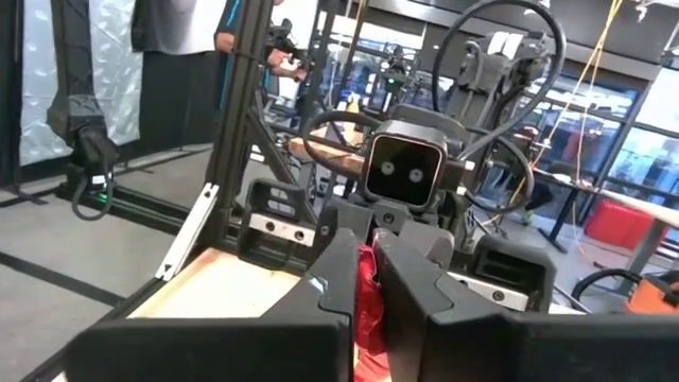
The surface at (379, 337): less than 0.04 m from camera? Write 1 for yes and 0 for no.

0

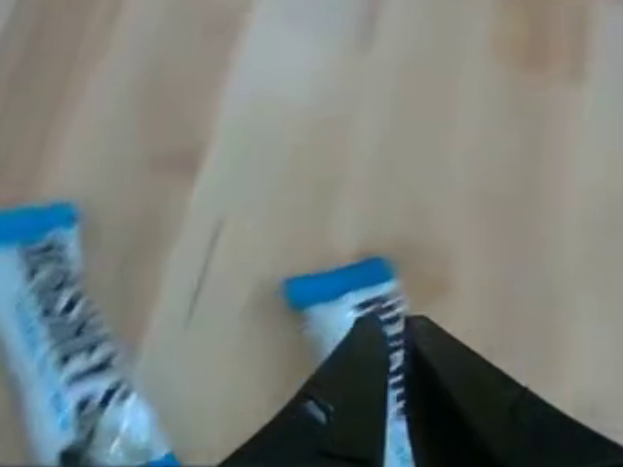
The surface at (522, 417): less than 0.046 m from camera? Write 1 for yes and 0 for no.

0

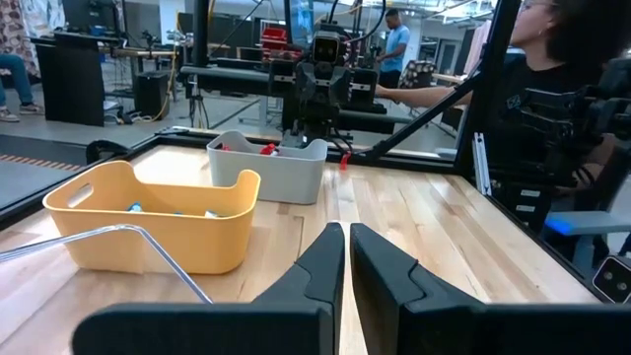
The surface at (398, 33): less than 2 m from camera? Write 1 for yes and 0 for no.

0

